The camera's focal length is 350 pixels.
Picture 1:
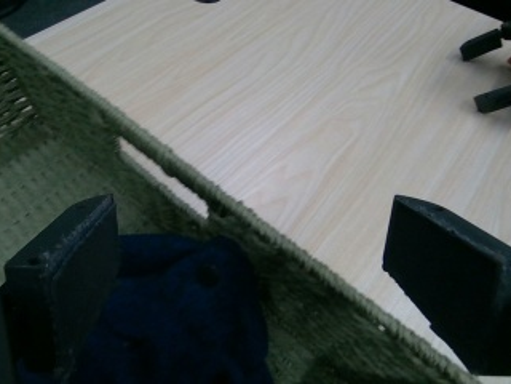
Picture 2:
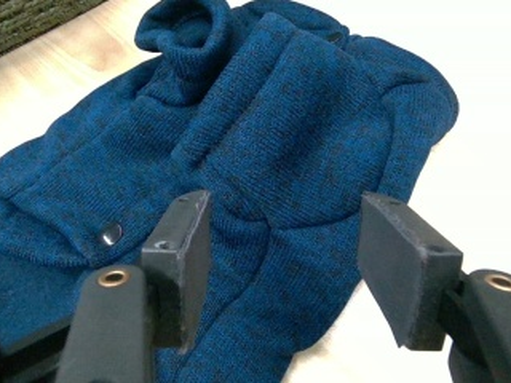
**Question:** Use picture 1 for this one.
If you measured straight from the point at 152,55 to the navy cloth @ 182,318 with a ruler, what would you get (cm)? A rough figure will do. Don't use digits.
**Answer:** Thirty-three centimetres

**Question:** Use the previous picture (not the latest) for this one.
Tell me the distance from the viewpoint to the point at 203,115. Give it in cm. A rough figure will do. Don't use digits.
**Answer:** Thirty-six centimetres

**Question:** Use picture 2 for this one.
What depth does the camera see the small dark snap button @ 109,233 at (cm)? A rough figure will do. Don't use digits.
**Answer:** Seventeen centimetres

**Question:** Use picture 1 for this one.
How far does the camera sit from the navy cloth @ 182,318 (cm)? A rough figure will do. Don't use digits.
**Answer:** Eighteen centimetres

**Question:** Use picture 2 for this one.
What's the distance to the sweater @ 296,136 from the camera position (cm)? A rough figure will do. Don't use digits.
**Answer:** Fifteen centimetres

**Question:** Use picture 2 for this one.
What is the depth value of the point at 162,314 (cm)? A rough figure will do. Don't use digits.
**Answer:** Seven centimetres

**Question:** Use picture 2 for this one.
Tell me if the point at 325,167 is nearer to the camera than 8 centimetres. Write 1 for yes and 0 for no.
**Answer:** 0

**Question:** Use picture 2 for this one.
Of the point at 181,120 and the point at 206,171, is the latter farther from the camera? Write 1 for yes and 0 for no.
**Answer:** 0

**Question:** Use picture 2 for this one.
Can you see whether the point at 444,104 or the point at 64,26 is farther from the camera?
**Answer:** The point at 64,26

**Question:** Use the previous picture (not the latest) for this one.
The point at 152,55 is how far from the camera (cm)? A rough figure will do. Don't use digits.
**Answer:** Forty centimetres

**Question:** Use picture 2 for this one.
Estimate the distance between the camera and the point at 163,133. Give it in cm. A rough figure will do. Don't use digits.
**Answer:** Eighteen centimetres

